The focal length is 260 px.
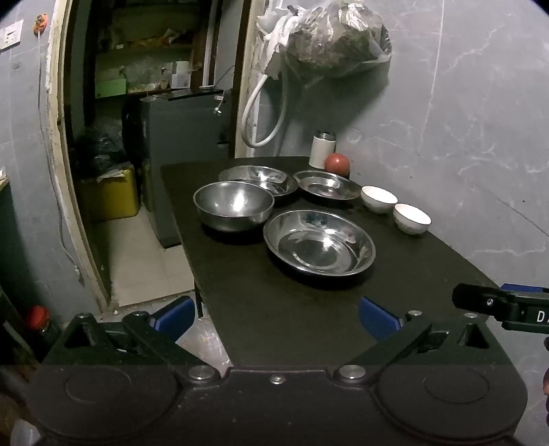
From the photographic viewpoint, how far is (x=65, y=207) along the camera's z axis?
2.173 feet

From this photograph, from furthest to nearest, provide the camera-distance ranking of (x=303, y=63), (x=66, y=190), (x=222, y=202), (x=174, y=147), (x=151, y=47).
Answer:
(x=151, y=47)
(x=174, y=147)
(x=66, y=190)
(x=303, y=63)
(x=222, y=202)

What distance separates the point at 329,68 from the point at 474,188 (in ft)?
1.480

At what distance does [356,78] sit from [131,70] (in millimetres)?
1754

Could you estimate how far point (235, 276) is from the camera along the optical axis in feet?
1.022

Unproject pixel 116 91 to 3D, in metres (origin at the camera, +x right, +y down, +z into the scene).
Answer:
(-1.185, -1.081, 1.402)

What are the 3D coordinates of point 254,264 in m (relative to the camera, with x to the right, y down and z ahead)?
(-0.027, 0.038, 0.336)

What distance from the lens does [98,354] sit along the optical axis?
0.055 meters

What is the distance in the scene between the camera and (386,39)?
43.2cm

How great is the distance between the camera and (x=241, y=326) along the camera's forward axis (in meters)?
0.251

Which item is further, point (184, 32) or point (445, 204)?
point (184, 32)

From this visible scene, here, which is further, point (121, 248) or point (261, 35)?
point (121, 248)

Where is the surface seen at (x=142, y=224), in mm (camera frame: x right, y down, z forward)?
(-962, -79, 1672)

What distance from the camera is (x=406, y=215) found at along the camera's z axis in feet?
1.585

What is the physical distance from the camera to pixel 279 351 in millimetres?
231

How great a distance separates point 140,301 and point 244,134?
0.954m

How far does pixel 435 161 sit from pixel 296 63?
0.433 meters

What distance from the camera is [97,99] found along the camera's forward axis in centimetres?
132.0

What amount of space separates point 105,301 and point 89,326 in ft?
4.003

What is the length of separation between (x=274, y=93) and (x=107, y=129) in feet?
4.635

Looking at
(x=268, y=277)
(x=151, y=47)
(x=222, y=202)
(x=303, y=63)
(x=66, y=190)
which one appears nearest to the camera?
(x=268, y=277)

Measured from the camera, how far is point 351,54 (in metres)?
0.473

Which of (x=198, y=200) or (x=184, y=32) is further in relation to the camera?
(x=184, y=32)
